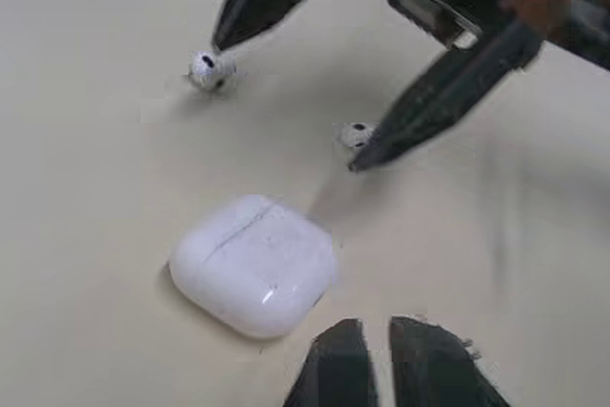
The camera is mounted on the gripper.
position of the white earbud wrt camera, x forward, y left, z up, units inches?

[10.4, 2.2, 3.9]

